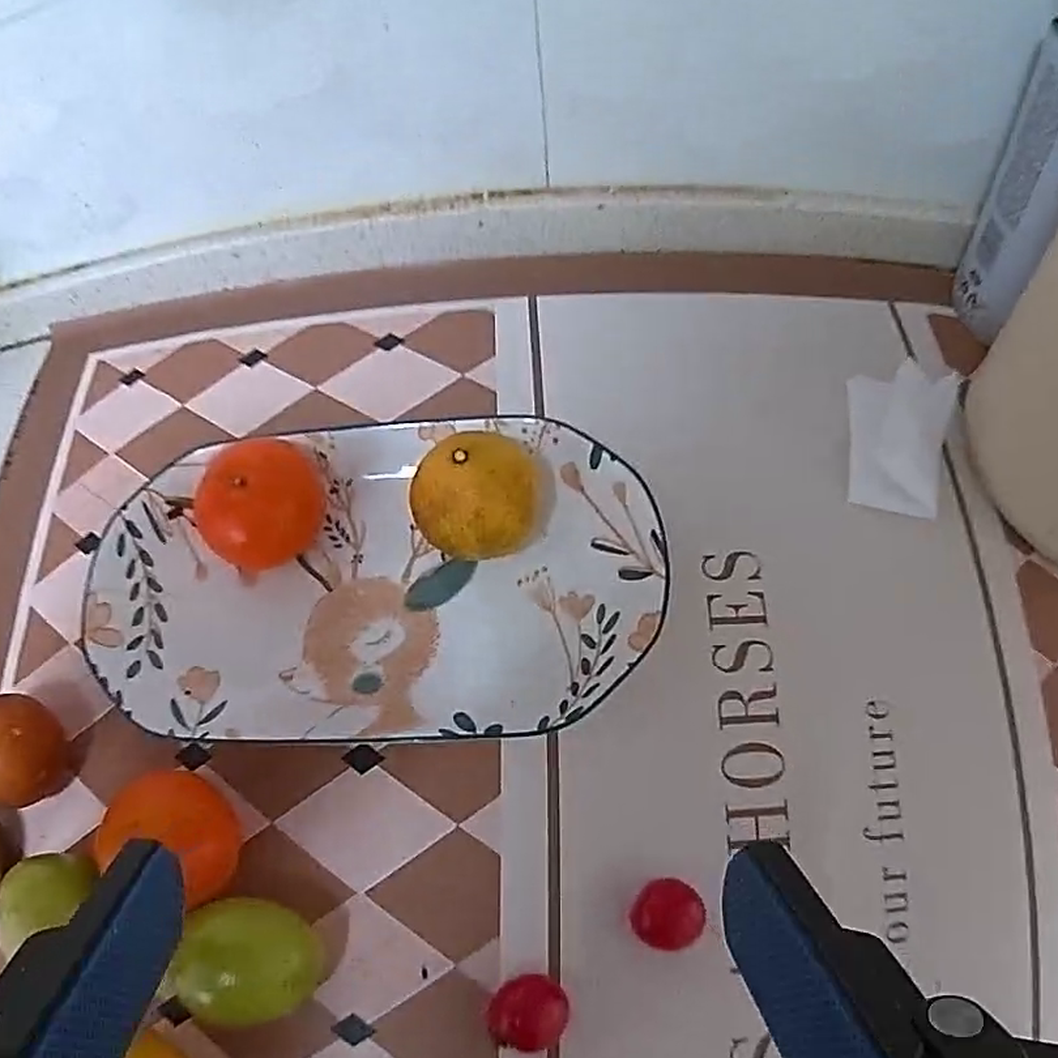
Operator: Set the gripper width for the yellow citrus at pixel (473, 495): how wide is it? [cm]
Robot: 6.1
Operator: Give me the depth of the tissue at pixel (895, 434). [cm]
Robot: 36.4
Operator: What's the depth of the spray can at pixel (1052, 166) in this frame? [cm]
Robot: 27.8
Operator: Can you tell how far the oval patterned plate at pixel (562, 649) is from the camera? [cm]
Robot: 35.9
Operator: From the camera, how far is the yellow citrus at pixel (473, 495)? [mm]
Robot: 337
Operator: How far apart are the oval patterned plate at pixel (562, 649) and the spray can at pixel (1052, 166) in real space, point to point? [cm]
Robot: 37.2
